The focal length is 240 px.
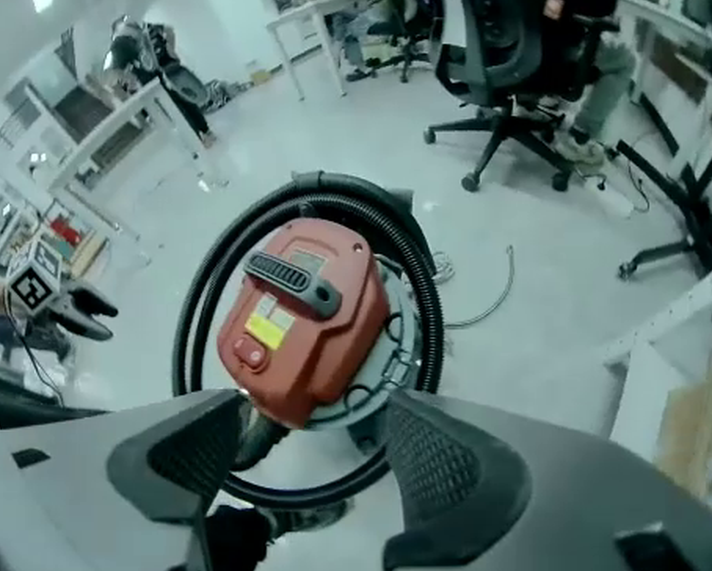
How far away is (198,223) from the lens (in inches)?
48.83

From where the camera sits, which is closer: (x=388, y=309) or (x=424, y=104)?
(x=388, y=309)

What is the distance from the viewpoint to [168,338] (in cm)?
86.8

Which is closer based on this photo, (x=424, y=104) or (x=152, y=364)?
(x=152, y=364)

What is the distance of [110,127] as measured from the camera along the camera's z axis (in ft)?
2.171

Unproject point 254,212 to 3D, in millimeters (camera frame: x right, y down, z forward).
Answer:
(-184, -136, 400)

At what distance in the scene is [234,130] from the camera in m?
1.949

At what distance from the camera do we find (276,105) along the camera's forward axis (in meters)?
1.994

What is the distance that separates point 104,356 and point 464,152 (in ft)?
7.360

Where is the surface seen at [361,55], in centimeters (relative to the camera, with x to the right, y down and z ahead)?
(14.0, -205.5, 163.8)

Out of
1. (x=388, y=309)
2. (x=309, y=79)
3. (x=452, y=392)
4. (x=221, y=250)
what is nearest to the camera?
(x=388, y=309)

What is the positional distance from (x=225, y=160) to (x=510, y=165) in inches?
76.36

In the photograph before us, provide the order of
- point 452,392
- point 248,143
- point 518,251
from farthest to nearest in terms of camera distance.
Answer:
1. point 248,143
2. point 518,251
3. point 452,392

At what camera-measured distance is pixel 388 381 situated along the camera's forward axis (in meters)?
0.288

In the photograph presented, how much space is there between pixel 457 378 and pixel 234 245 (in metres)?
0.634

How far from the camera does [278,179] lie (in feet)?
4.072

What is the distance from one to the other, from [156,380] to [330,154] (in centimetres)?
145.7

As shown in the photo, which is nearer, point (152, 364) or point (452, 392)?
point (452, 392)

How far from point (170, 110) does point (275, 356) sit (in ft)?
4.987

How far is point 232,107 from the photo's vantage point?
2559 millimetres

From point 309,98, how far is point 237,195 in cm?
140.5

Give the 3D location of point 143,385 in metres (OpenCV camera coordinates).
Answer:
(-0.933, 0.471, 0.770)

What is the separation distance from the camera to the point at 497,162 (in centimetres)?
93.4
